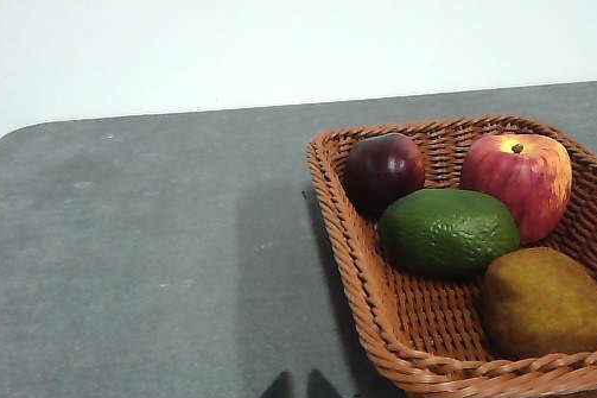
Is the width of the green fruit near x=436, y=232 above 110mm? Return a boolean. false
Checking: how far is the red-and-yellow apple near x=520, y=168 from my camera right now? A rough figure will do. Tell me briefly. 340mm or so.
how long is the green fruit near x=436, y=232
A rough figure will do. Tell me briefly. Roughly 83mm at its longest.
